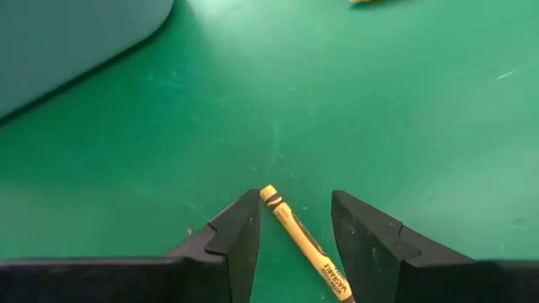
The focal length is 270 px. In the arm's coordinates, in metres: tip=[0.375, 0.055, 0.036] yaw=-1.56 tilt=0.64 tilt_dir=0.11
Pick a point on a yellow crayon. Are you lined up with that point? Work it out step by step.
Yellow crayon: at (335, 280)
Going straight down, the gripper lands at: (296, 210)
Error right in the image ≈ 0.018 m
Error up in the image ≈ -0.034 m
Image right, in the arm's axes = (cos(yaw), sin(yaw)) = (cos(-1.56), sin(-1.56)) = (0.011, -1.000)
Image up, in the arm's axes = (-sin(yaw), cos(yaw)) = (1.000, 0.011)
Move = error right × image right + error up × image up = 0.018 × (0.011, -1.000) + (-0.034) × (1.000, 0.011) = (-0.034, -0.018) m
Target = tip + move = (0.375, 0.055) + (-0.034, -0.018) = (0.341, 0.037) m
Length of the move = √((-0.034)² + (-0.018)²) = 0.038 m
Lined up (within 0.02 m)? 0.038 ≥ 0.02, so no
